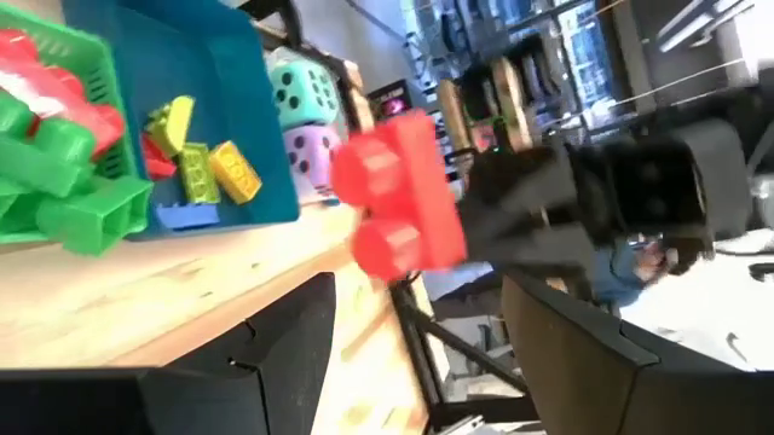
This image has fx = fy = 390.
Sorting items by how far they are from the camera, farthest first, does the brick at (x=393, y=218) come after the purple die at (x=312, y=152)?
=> yes
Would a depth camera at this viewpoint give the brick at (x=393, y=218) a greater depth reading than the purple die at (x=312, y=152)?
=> no
